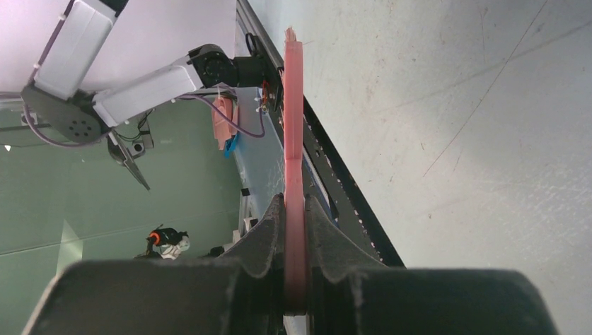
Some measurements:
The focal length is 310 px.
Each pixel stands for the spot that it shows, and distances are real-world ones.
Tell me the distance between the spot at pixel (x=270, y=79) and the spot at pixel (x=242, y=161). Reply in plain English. About 46.7 centimeters, straight-line.
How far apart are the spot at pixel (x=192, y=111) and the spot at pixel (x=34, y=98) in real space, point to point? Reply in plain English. They're about 116.3 centimeters apart.
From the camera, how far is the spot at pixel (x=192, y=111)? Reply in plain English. Depth: 163.7 centimeters.
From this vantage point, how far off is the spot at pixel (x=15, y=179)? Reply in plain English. 135.2 centimeters.
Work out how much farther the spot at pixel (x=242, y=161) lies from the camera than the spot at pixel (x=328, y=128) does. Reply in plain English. The gap is 59.8 centimeters.
